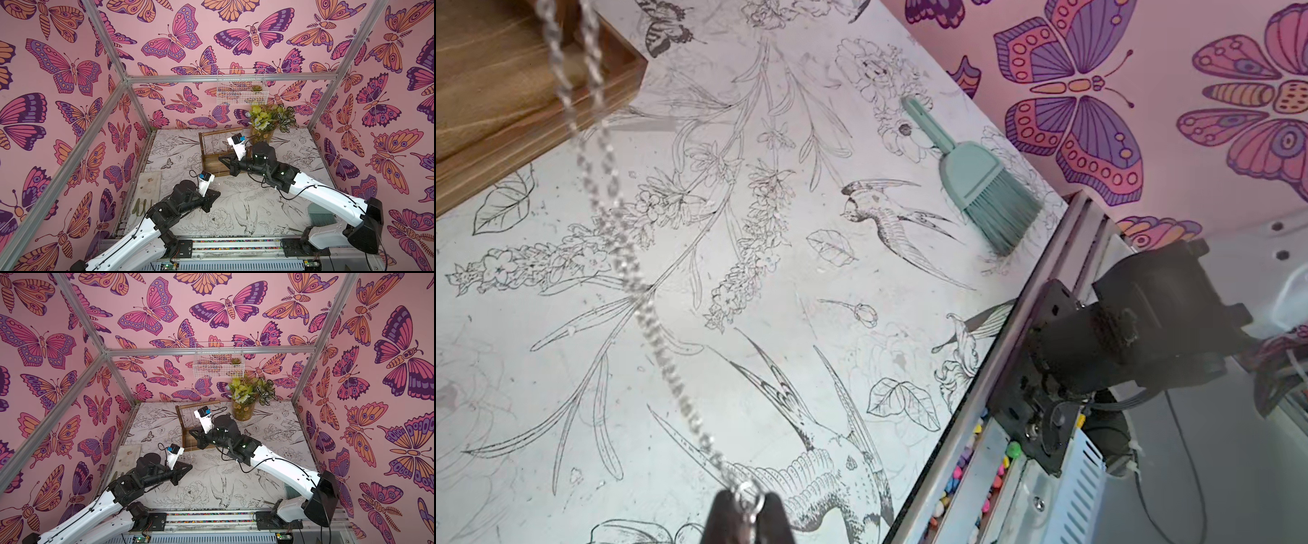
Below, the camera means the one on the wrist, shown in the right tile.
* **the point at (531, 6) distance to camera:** 32.6cm
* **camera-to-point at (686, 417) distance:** 27.7cm
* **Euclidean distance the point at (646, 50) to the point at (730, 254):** 19.7cm
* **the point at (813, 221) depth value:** 41.6cm
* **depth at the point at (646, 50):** 38.5cm
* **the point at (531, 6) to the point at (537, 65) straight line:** 6.0cm
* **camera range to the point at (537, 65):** 30.9cm
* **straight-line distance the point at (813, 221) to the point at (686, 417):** 19.5cm
